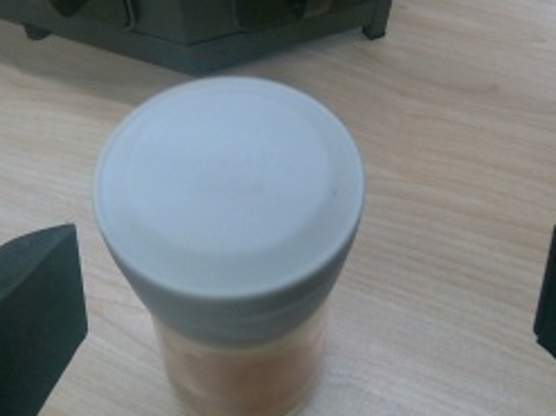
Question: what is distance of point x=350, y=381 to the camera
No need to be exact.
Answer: Approx. 21 cm

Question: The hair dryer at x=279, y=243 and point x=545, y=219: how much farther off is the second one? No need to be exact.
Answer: Not in this picture

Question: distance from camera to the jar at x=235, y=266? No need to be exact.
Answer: Approx. 9 cm

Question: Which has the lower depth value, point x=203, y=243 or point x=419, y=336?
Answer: Point x=203, y=243

